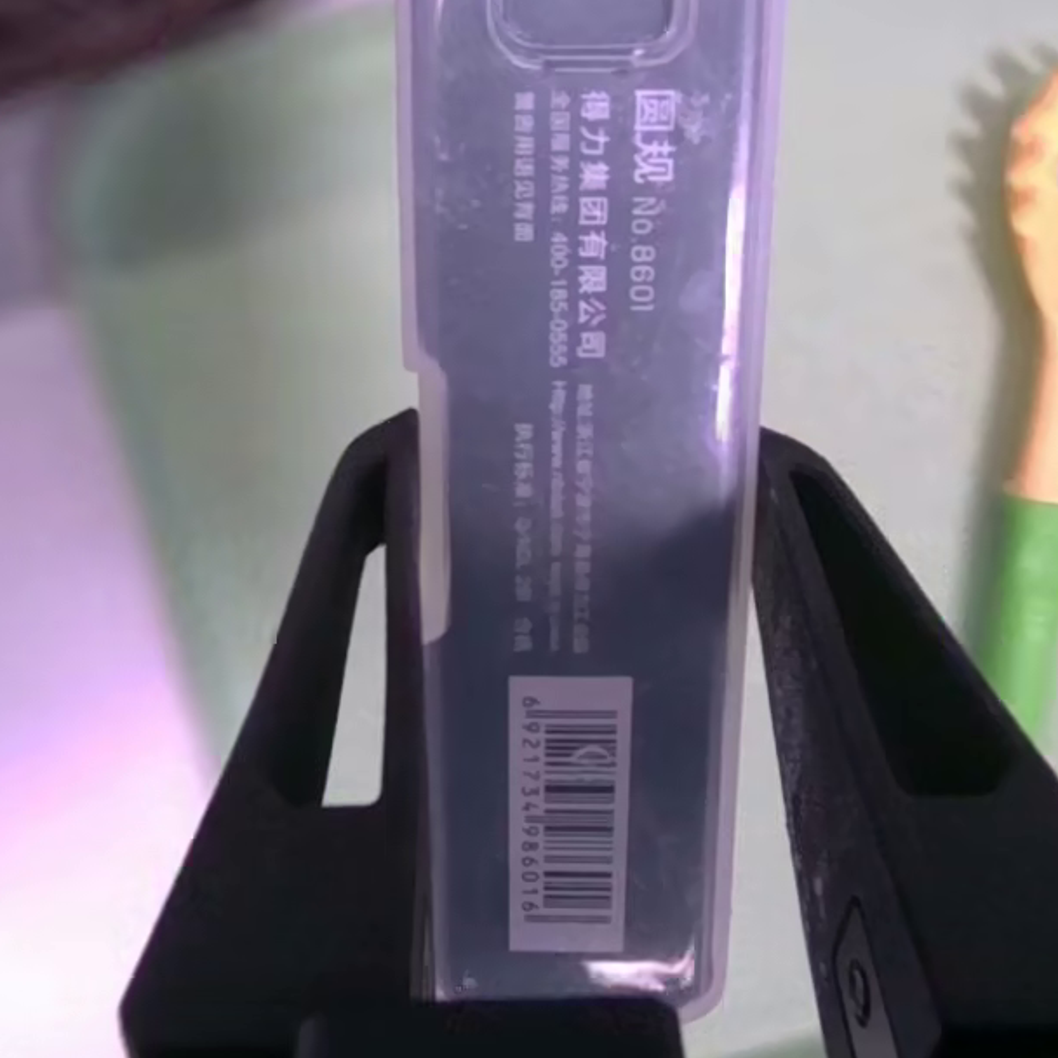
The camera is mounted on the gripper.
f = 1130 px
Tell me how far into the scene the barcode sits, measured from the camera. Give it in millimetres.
154 mm
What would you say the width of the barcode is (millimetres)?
16 mm
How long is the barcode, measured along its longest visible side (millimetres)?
40 mm
